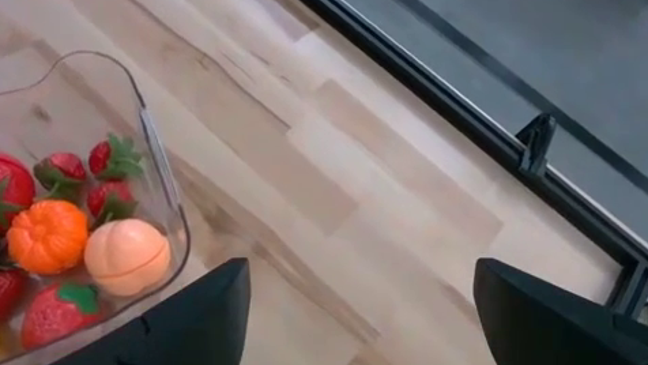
pixel (91,66) observed depth: 16 inches
pixel (592,127) observed depth: 68 inches
pixel (87,151) observed depth: 15 inches
pixel (394,254) observed depth: 15 inches
